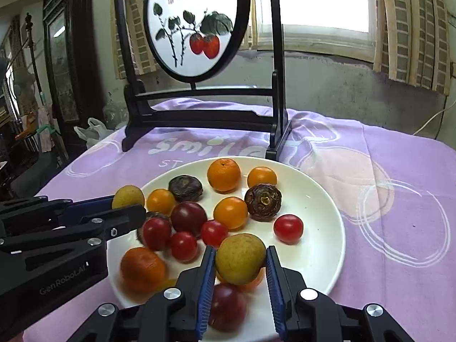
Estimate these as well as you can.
To look directly at the oval white plate located at 318,254, should a person facing the camera head-on turn right or left?
Options: left | right

left

Does the oval white plate located at 318,254 appear somewhere other than right of the photo's centre?
Options: yes | no

no

